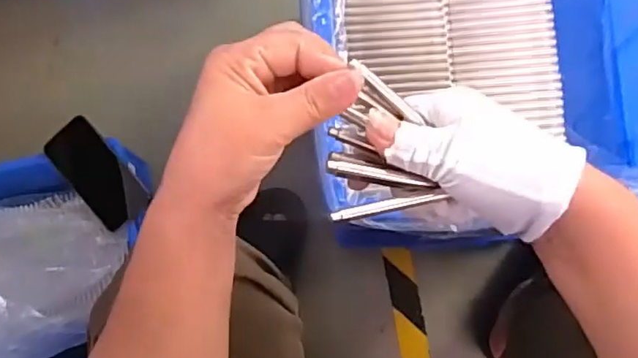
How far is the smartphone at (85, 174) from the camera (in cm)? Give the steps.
Opposite edges: (53, 135), (128, 222)
Physical size parallel to the image plane: about 15.9 cm
Size in pixels = sqrt((128 - 53)^2 + (222 - 135)^2) = 115 px
Focal length: about 570 px
Depth = focal length * physical size / size in pixels = 570 * 15.9 / 115 = 78.8 cm
